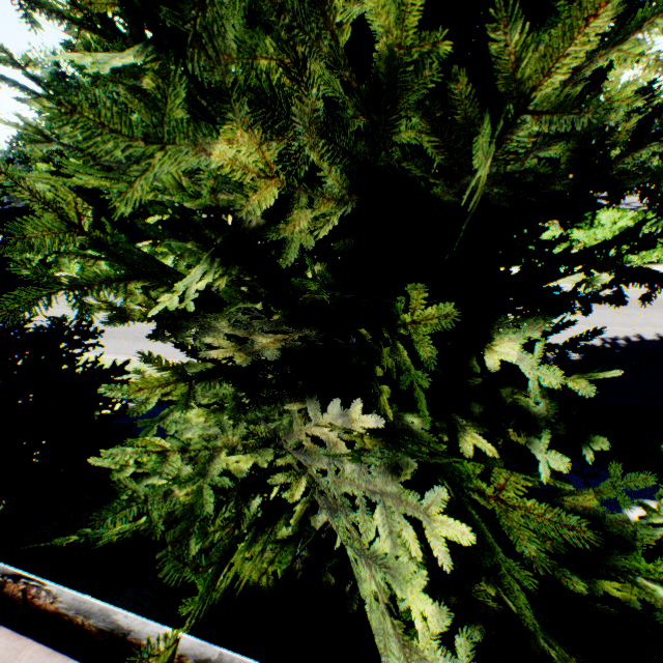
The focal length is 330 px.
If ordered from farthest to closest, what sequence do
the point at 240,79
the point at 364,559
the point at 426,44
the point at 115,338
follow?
the point at 115,338 > the point at 364,559 > the point at 240,79 > the point at 426,44

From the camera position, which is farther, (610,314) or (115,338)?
(115,338)

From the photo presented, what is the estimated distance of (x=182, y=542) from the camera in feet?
4.80

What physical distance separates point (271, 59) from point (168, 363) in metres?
1.32

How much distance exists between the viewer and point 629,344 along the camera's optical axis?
957cm

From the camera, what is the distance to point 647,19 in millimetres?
747

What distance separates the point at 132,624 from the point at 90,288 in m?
1.43

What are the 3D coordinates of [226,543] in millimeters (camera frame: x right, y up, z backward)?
(-483, -974, -1523)

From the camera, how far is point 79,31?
1456 millimetres

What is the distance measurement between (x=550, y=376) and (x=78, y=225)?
2219mm

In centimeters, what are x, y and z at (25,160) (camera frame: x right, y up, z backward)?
(-4981, 2790, -5394)

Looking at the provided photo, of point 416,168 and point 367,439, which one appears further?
point 367,439

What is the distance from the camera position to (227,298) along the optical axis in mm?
1760

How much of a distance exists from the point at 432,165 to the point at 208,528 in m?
1.94

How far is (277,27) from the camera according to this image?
808 millimetres

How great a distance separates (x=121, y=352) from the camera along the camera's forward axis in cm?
1215

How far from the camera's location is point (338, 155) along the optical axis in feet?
3.75

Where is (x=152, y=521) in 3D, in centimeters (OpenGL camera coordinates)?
(-79, -85, -147)

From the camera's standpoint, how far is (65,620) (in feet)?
4.87

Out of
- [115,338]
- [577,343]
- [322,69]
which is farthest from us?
[115,338]

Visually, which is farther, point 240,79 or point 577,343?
point 577,343

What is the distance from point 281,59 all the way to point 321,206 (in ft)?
1.47

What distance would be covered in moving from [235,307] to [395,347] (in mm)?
924
